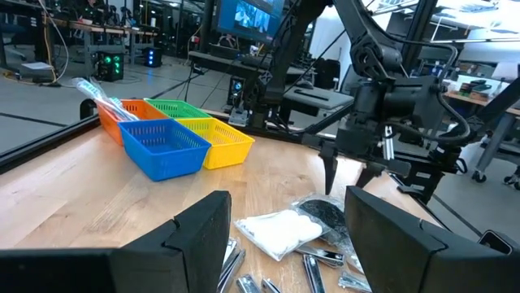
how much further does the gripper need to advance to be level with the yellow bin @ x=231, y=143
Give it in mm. 385 millimeters.
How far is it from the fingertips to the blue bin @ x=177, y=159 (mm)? 360 millimeters.
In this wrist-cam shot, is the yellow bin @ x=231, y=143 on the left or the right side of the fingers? Left.
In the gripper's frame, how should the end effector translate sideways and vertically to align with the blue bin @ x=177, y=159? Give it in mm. 152 millimeters left, 109 millimeters down.
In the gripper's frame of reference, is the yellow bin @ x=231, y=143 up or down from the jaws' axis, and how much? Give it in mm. 108 millimeters down.
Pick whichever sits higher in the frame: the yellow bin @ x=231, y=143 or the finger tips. The yellow bin @ x=231, y=143.
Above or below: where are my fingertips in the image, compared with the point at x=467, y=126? Below.
